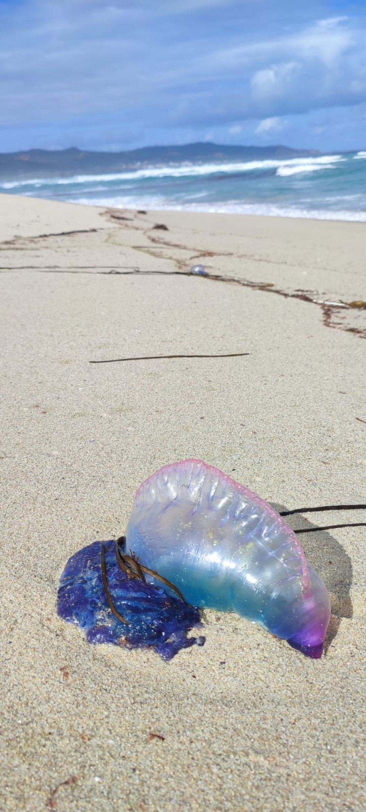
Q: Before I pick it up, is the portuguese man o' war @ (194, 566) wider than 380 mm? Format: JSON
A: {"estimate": false}
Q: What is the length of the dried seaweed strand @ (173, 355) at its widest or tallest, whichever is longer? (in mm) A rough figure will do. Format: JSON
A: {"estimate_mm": 184}
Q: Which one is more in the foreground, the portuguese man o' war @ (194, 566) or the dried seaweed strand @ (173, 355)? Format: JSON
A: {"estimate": "portuguese man o' war"}
